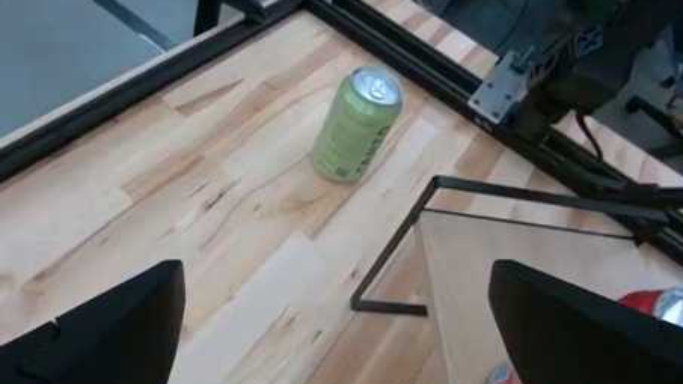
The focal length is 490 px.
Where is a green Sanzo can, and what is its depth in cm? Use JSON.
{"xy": [368, 103], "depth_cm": 46.3}
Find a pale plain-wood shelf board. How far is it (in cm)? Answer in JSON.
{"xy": [596, 261], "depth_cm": 37.9}
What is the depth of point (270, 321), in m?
0.442
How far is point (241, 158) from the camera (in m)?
0.544
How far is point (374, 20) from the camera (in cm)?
74.7
